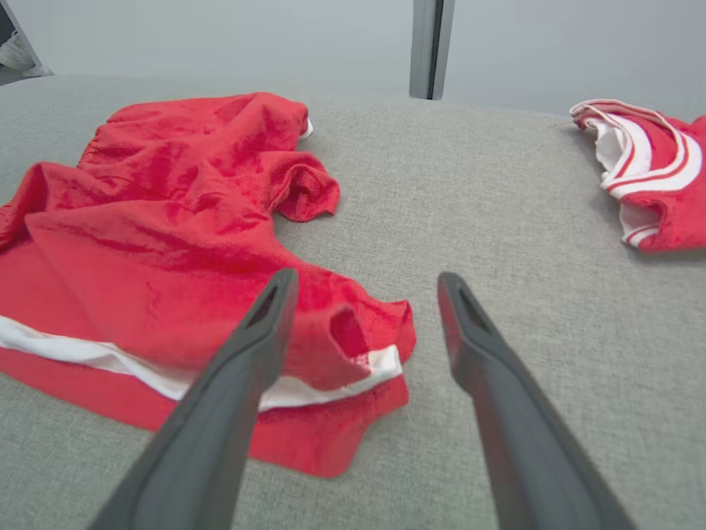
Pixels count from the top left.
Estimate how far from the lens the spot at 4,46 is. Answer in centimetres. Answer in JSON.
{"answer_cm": 139.6}
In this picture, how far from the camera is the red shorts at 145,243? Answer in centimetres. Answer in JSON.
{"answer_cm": 19.8}
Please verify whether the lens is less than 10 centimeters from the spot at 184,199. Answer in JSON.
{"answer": false}
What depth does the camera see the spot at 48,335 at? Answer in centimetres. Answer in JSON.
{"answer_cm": 18.9}
